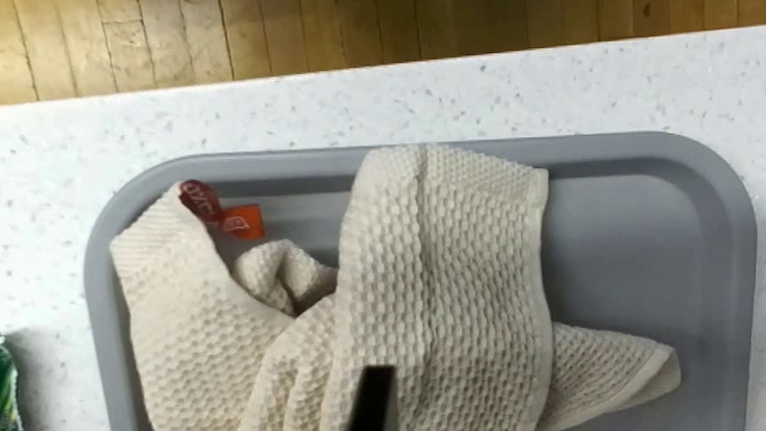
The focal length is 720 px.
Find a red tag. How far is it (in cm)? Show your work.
Pixel: (197, 195)
Edges: (184, 182), (219, 217)
Size in pixels = √((219 − 184)² + (217 − 182)²) = 49 px
Physical size ≈ 1.7 cm
Distance from the camera = focal length × physical size ÷ size in pixels = 720 × 1.7 ÷ 49 = 25.0 cm
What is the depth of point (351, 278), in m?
0.277
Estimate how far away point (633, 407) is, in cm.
37.4
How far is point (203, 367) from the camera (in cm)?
29.3
